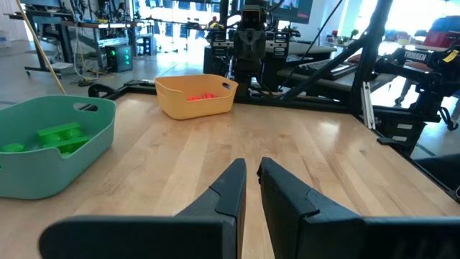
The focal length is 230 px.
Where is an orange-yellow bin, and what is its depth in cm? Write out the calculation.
Pixel: (189, 110)
Endpoints: (158, 99), (234, 94)
Size in pixels = sqrt((234 - 158)^2 + (99 - 94)^2) = 76 px
Physical size: about 19.5 cm
Depth = focal length * physical size / size in pixels = 230 * 19.5 / 76 = 59.0 cm
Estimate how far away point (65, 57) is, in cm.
410.1
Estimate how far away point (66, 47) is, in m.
4.032
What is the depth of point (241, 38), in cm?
51.4
